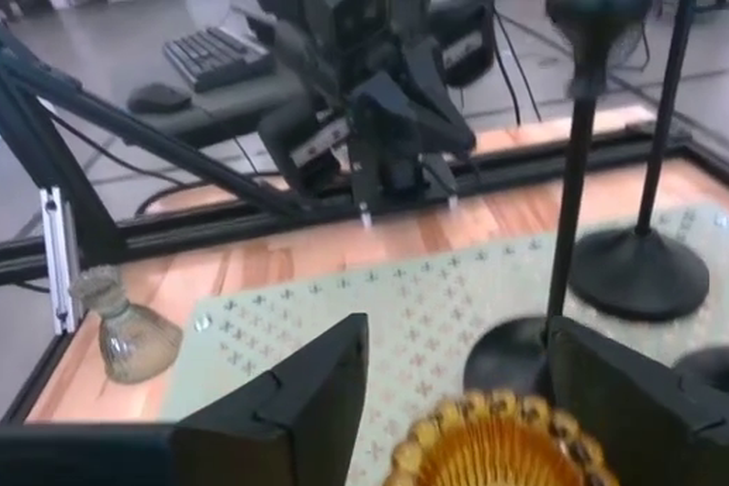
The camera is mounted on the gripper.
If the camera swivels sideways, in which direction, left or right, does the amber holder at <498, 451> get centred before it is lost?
Right.
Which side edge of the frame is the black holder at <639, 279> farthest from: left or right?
Left.
